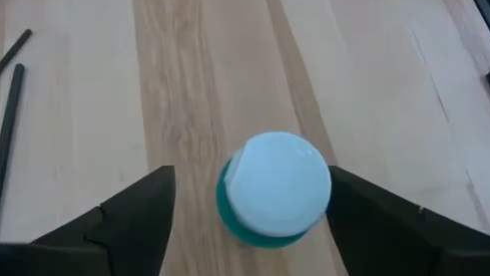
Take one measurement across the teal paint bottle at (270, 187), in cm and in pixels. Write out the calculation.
Actual size ≈ 2.6 cm
Edge pixels: (236, 153), (310, 227)
Size in the image = √((310 − 236)² + (227 − 153)²) = 105 px
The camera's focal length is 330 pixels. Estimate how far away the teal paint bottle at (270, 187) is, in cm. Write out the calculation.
Distance from the camera = focal length × actual size ÷ size in the image = 330 × 2.6 ÷ 105 = 8.2 cm
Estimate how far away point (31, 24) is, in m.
0.22
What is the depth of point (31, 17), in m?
0.22
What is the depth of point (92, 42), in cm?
21.3
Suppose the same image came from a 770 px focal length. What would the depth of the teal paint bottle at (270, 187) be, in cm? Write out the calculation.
Distance from the camera = focal length × actual size ÷ size in the image = 770 × 2.6 ÷ 105 = 19.1 cm
